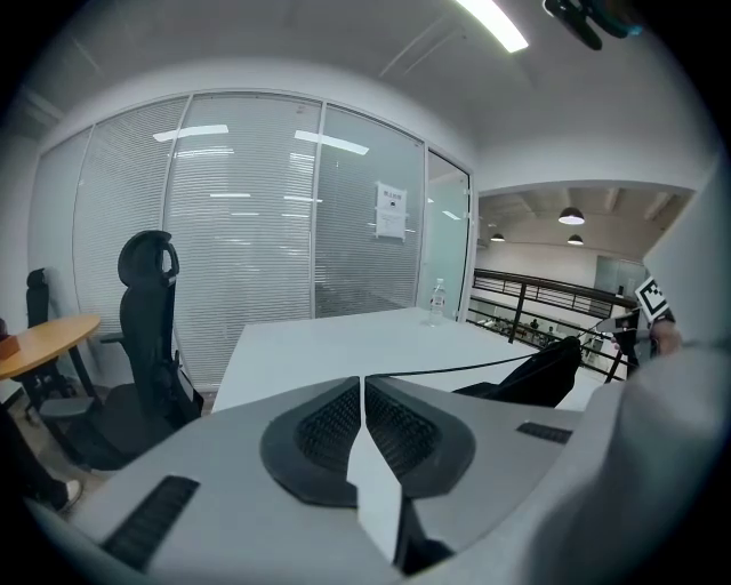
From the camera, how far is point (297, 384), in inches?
approximately 14.5in
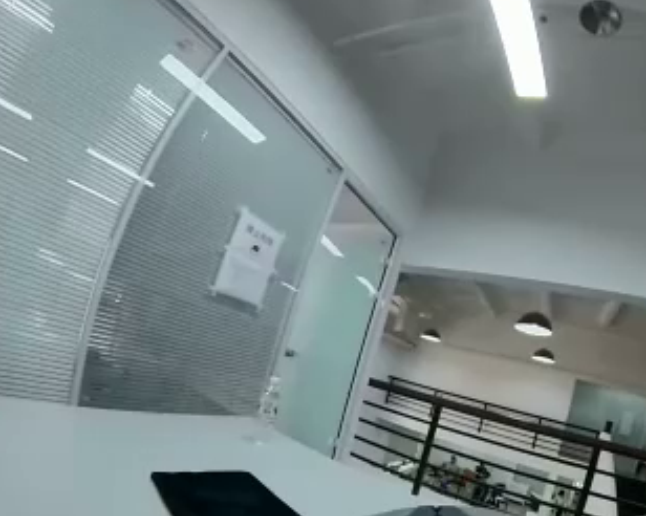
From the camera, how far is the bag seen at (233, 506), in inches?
approximately 20.1in
